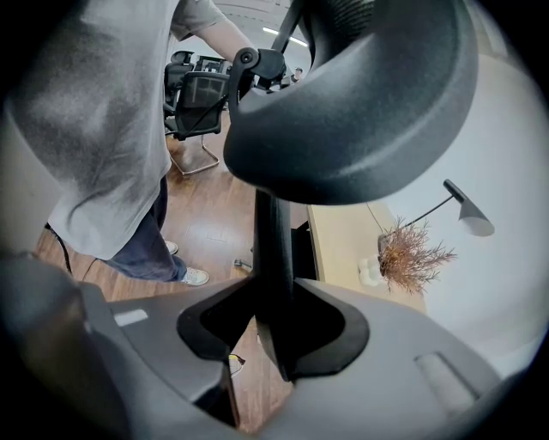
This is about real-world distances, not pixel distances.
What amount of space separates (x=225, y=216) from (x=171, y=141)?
140.3 cm

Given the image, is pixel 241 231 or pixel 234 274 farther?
pixel 241 231

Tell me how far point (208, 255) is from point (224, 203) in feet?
1.69

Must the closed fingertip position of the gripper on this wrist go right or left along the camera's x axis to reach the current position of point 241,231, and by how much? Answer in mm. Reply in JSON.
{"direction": "left", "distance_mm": 284}

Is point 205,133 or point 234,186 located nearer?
point 205,133

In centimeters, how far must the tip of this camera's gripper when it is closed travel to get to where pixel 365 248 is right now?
53.7

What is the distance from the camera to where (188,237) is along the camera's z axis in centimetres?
88.7

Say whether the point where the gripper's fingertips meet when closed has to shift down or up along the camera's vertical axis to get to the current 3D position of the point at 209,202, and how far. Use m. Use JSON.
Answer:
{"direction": "up", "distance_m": 0.172}

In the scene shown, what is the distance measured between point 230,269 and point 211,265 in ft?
0.46

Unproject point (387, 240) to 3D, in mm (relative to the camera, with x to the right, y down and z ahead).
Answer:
(607, 135, 562)

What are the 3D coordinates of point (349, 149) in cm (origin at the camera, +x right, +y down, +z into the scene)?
(3.7, -3.3, 5.5)

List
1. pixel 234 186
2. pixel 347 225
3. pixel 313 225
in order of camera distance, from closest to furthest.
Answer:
pixel 313 225
pixel 347 225
pixel 234 186

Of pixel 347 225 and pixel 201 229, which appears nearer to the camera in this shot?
pixel 347 225

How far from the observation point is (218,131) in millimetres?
1126

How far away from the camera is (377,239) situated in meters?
0.55

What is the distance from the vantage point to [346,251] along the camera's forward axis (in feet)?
1.34

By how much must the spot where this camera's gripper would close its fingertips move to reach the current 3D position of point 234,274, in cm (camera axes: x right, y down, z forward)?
(-29.1, 38.8, 78.4)

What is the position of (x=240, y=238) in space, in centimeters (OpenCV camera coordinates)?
(-29.0, 19.8, 107.1)

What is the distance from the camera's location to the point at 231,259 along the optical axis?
0.94 meters

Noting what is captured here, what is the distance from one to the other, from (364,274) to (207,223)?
1.09 m

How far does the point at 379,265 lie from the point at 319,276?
195mm

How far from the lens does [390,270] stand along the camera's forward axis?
0.27 m

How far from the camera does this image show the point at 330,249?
1.262ft

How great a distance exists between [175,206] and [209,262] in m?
0.58

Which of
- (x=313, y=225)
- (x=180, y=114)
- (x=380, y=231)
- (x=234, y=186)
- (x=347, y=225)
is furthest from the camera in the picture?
(x=234, y=186)

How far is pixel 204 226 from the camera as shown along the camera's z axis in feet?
3.25

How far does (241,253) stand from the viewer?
1.00 meters
